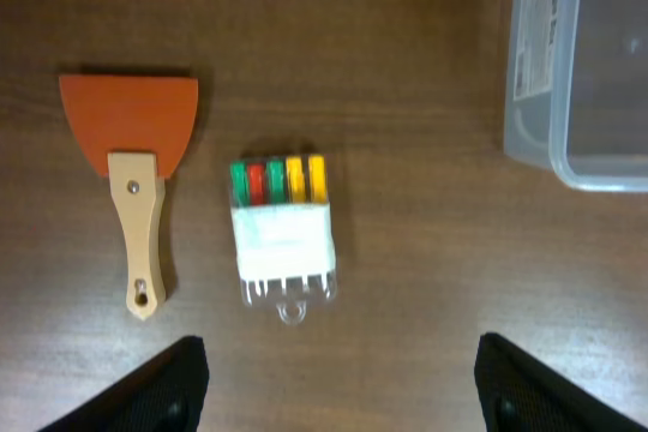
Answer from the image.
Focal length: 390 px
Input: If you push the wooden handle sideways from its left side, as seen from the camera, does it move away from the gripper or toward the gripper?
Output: toward the gripper
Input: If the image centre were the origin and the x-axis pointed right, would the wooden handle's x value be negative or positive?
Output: negative
